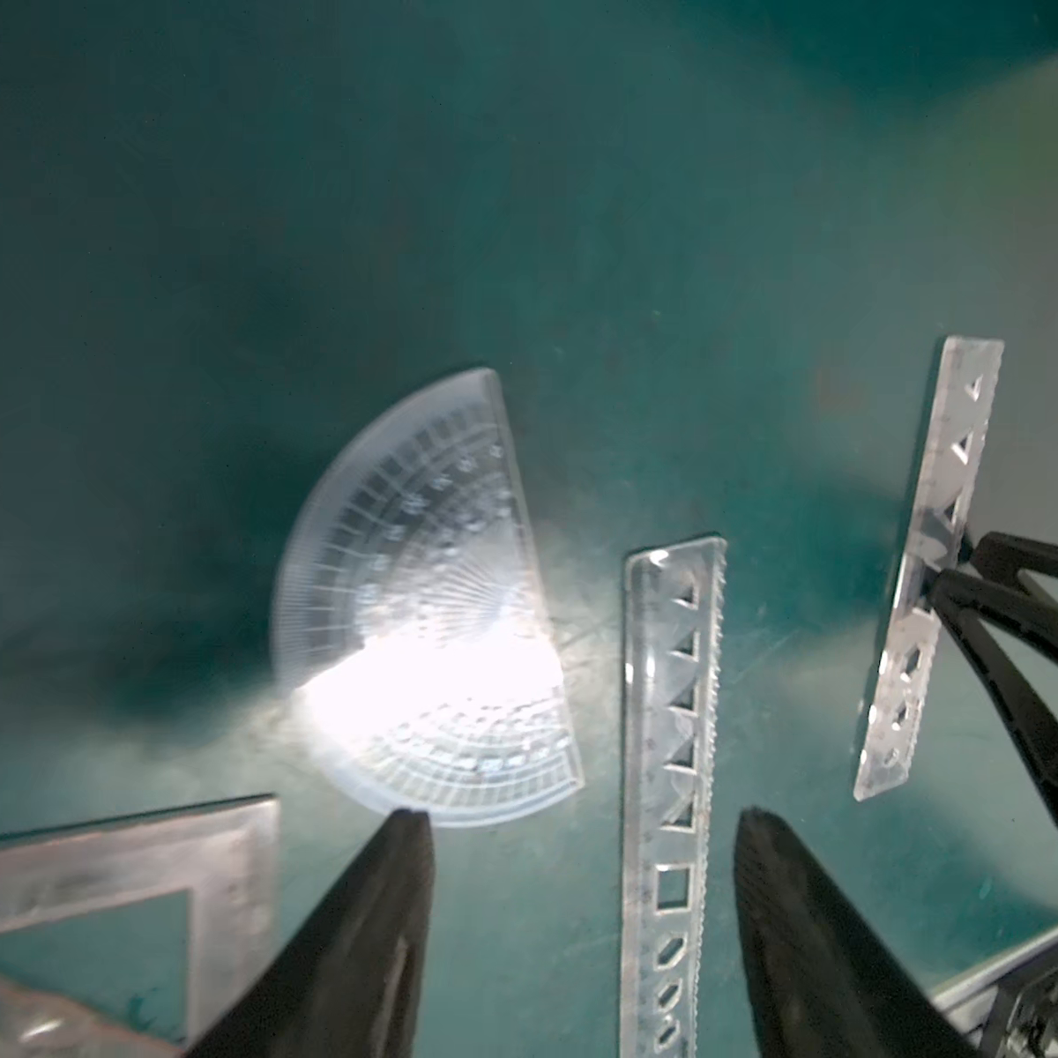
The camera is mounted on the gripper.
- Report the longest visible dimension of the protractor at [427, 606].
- approx. 3.6 inches
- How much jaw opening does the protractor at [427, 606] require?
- approx. 2.2 inches
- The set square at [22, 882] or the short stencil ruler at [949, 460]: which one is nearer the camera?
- the set square
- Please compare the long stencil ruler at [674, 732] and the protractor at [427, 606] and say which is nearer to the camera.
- the protractor
